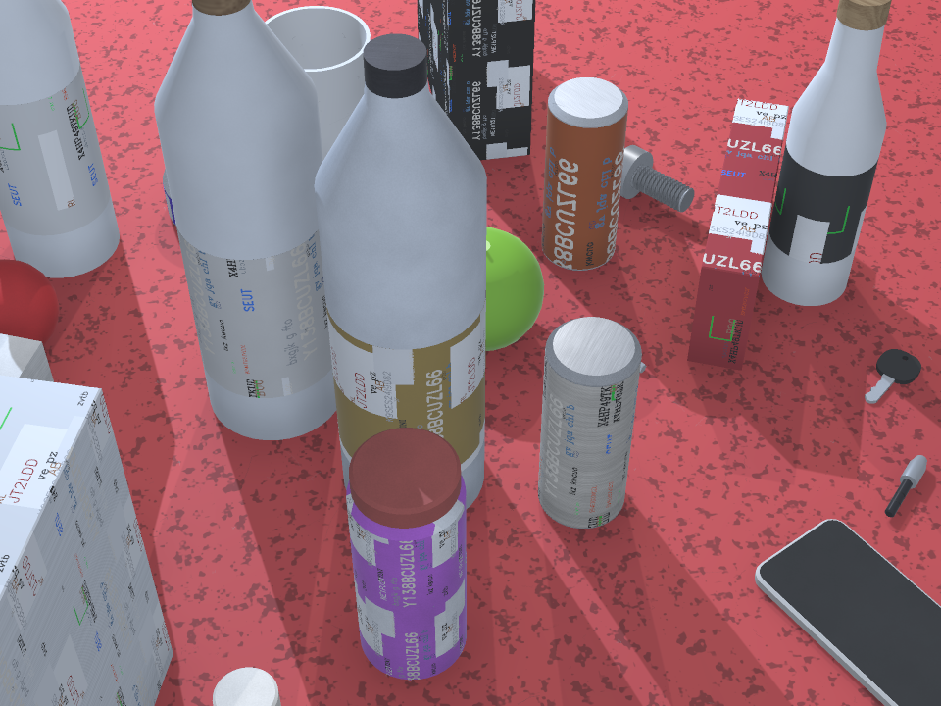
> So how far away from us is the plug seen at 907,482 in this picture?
Close to 35.1 in.
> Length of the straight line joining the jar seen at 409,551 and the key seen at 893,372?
It's about 16.0 in.
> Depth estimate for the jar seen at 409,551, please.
28.2 in from the camera.
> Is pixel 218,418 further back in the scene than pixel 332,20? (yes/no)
No.
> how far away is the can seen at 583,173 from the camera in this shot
That's 38.2 in.
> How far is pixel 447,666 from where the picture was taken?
Maybe 31.6 in.
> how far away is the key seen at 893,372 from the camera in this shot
The depth is 38.0 in.
